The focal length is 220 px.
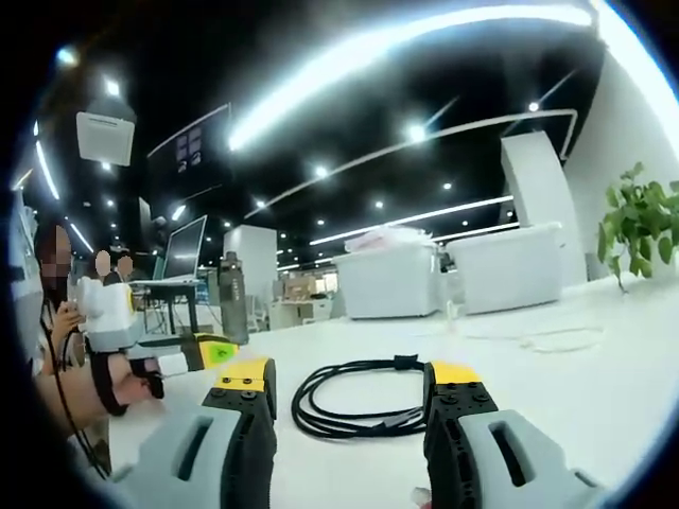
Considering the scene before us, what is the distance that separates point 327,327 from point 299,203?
448.4cm

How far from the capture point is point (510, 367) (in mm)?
205

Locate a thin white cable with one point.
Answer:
(546, 339)

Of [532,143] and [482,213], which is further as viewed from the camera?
[482,213]

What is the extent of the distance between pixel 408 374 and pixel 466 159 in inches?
167.11

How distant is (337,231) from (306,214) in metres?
0.917

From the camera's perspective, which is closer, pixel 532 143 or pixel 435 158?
pixel 532 143

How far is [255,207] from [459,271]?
4.864 metres

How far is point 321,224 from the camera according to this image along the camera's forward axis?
5.780 metres

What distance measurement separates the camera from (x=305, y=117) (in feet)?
8.360

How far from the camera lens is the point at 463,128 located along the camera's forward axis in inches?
94.23

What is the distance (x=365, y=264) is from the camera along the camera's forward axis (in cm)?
89.9

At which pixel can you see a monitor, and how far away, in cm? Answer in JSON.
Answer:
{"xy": [183, 252], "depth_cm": 71.3}

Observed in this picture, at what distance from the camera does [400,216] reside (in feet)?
18.222

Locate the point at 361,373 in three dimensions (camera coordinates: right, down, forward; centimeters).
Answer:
(0.9, 17.2, 29.3)

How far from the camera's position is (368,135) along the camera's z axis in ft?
9.760

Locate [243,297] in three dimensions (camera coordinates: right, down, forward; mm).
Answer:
(-282, 107, 511)

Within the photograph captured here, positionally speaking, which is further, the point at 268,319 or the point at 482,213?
the point at 482,213

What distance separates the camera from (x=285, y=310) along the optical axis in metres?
3.792
